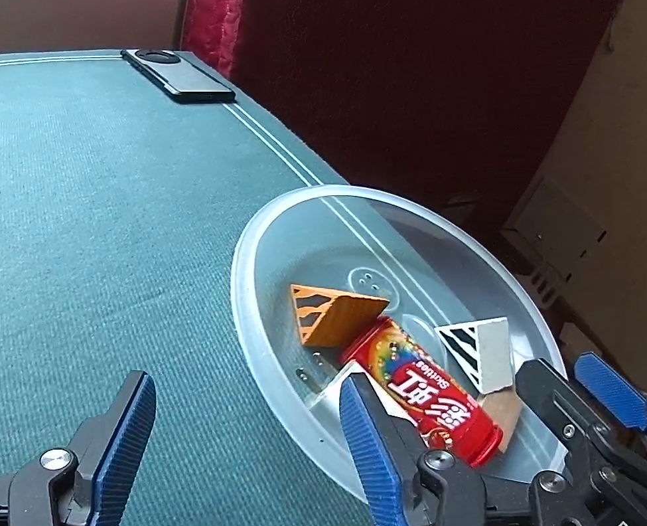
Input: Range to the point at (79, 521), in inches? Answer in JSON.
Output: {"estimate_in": 2.1}
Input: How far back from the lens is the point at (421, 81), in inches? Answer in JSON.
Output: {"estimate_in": 28.7}
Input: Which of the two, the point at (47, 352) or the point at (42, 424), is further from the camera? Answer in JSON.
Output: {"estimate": "point at (47, 352)"}
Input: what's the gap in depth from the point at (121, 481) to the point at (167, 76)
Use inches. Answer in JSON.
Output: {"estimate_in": 12.5}
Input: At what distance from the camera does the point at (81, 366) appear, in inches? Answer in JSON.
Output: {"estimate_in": 5.8}
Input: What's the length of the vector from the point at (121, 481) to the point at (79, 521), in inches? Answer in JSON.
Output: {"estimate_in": 0.8}
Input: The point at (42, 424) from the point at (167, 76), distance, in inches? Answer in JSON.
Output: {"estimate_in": 15.1}
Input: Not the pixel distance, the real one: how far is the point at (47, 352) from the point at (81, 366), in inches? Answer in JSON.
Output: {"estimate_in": 0.7}
